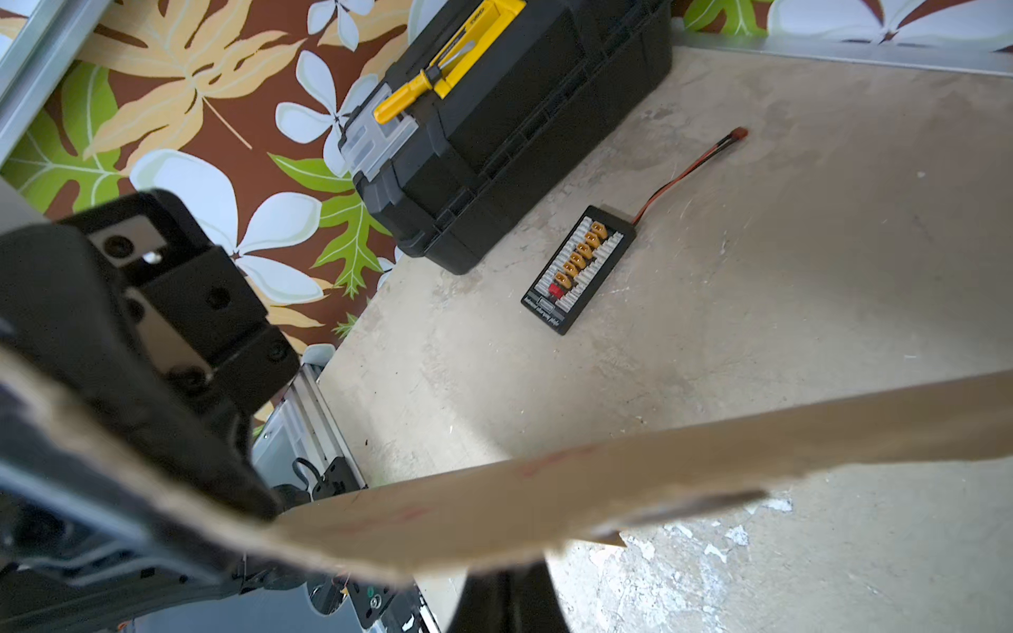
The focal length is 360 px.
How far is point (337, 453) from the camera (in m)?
0.544
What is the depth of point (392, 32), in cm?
50.3
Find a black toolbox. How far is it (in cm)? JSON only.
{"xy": [578, 58], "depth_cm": 38.2}
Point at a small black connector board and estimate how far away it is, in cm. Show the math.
Location: (585, 258)
Edge pixels: (541, 318), (615, 216)
Size in the image = √((615 - 541)² + (318 - 216)²) = 126 px
Actual size ≈ 14.1 cm
Depth = focal length · actual size / size in the image = 360 · 14.1 / 126 = 40.3 cm
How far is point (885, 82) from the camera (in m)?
0.340
